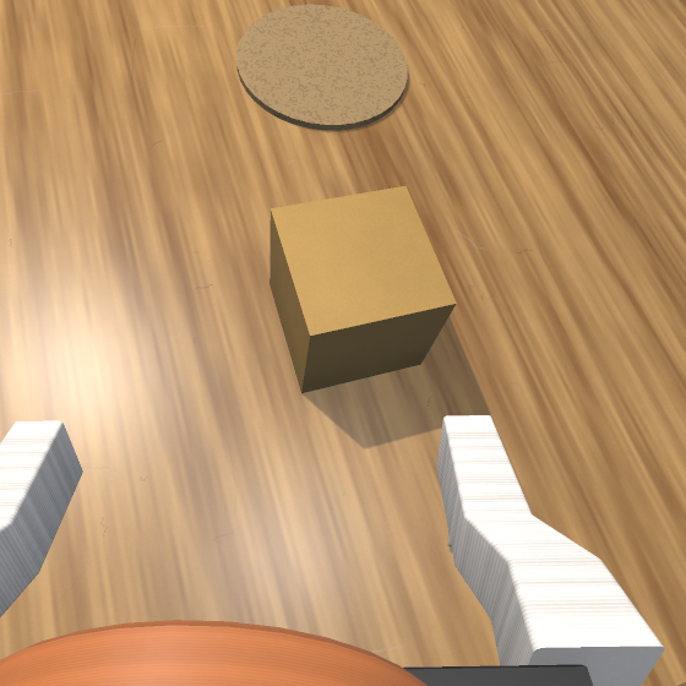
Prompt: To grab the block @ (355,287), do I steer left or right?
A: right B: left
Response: A: right

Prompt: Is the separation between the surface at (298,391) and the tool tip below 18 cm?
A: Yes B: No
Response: A: Yes

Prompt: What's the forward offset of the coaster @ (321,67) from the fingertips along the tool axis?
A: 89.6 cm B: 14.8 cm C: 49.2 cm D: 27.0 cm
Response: D: 27.0 cm

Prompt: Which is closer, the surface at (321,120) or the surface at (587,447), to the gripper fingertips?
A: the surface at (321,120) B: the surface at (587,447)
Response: B: the surface at (587,447)

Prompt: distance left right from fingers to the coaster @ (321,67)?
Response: 0.9 cm right

